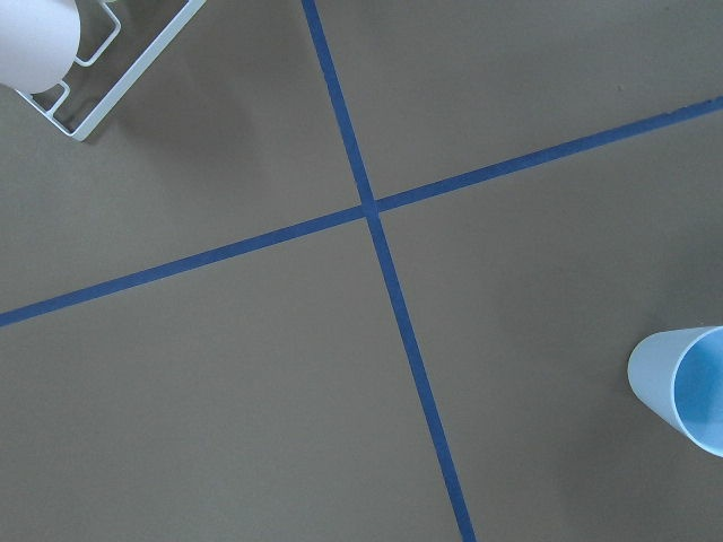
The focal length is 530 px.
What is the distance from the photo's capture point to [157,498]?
1.292 ft

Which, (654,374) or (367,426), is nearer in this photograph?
(654,374)

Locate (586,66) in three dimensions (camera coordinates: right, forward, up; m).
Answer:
(0.165, 0.385, 0.153)

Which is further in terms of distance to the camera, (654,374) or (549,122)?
(549,122)

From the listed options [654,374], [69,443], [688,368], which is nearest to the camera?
[654,374]

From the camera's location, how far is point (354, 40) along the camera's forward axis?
0.395 m

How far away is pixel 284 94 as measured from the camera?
0.397 m

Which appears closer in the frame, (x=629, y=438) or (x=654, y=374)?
(x=654, y=374)

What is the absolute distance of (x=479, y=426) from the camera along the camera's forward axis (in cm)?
38.2

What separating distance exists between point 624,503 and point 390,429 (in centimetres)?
17.4

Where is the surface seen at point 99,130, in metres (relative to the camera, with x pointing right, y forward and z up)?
(-0.202, 0.404, 0.111)

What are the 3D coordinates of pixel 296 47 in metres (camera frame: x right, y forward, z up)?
(-0.050, 0.397, 0.171)

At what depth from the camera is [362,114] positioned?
393 millimetres

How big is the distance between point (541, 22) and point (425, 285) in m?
0.213

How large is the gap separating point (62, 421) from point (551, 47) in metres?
0.462

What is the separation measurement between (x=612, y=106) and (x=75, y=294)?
426 mm

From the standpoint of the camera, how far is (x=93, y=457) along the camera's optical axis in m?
0.397

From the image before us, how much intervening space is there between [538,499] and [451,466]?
0.217ft

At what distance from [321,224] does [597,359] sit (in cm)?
22.3

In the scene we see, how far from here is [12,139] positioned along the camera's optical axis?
408 mm

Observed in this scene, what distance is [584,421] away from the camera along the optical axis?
1.240 feet

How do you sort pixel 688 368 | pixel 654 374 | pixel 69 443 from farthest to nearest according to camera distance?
pixel 69 443 > pixel 688 368 > pixel 654 374

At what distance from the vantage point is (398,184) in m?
0.390
